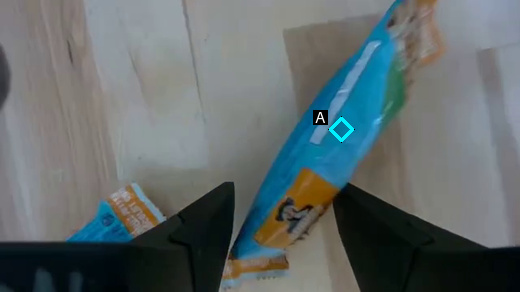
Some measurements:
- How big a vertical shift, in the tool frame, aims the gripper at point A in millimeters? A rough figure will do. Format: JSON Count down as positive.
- {"down_mm": -30}
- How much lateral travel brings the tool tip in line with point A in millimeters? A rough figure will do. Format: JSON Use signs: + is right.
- {"right_mm": 18}
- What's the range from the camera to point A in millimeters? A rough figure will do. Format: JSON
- {"answer_mm": 92}
